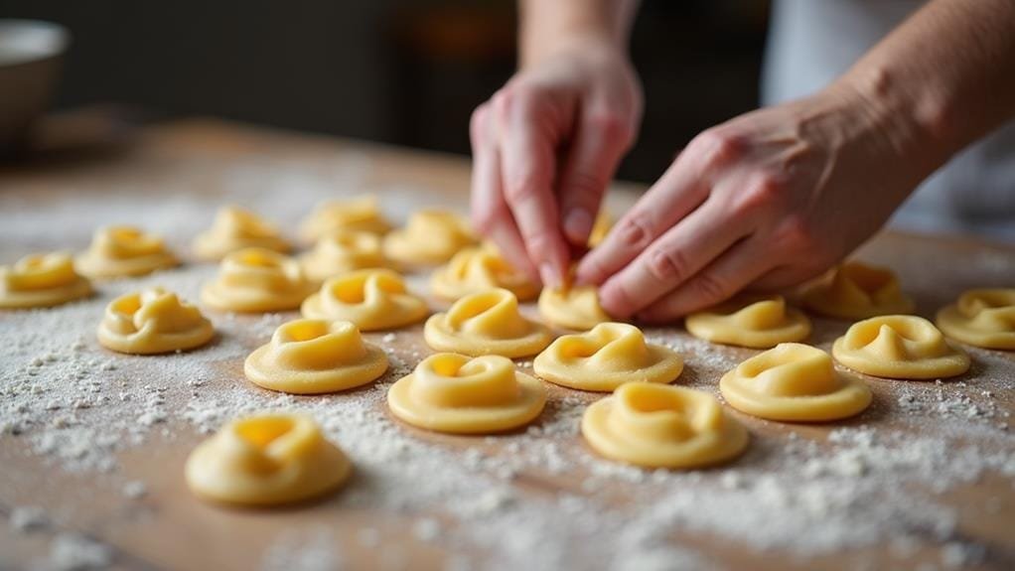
**Question:** real length of the pasta dough piece seen at 662,427?
**Answer:** Probably 5.4 centimetres.

**Question:** Depth to the pasta dough piece seen at 662,427, please.
**Answer:** Close to 51.3 centimetres.

